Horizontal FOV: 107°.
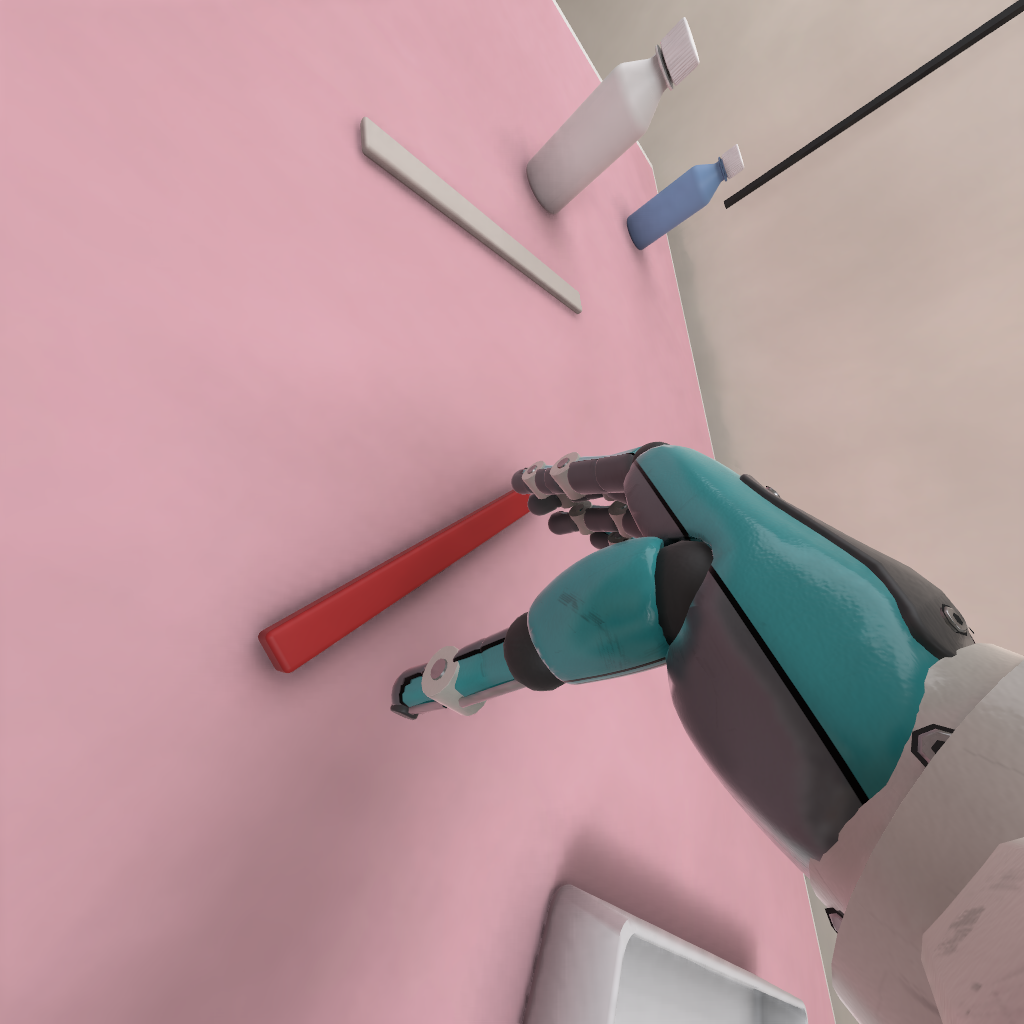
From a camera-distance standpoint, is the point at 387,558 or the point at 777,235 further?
the point at 777,235

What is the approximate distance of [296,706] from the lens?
0.415 ft

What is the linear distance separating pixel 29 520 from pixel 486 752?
0.577 feet

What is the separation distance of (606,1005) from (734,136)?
3.497ft

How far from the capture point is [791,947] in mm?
413

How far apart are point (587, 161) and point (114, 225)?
12.42 inches

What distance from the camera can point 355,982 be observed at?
0.123 meters

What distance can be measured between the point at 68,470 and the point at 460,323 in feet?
0.596

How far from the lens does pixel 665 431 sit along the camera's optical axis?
44.9cm

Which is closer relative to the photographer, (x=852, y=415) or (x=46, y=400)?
(x=46, y=400)

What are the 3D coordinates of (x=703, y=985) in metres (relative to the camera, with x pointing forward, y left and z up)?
(0.263, -0.134, -0.330)

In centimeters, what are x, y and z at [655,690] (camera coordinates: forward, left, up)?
(30.7, -11.7, -14.5)

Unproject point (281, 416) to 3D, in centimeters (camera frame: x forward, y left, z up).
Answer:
(14.1, 8.6, 3.6)

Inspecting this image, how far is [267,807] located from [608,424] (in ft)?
1.068

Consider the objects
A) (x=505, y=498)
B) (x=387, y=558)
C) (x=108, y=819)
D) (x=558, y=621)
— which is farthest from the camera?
(x=505, y=498)

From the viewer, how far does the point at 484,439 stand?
0.219 metres

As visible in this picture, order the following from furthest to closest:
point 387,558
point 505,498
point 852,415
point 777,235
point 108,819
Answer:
1. point 777,235
2. point 852,415
3. point 505,498
4. point 387,558
5. point 108,819

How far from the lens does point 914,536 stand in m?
0.500

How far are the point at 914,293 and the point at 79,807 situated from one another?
2.797 feet

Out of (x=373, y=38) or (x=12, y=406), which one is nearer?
(x=12, y=406)

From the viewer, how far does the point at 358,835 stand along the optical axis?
0.434 feet

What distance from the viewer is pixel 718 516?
0.187 feet

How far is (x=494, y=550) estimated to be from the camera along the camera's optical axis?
20.7 cm
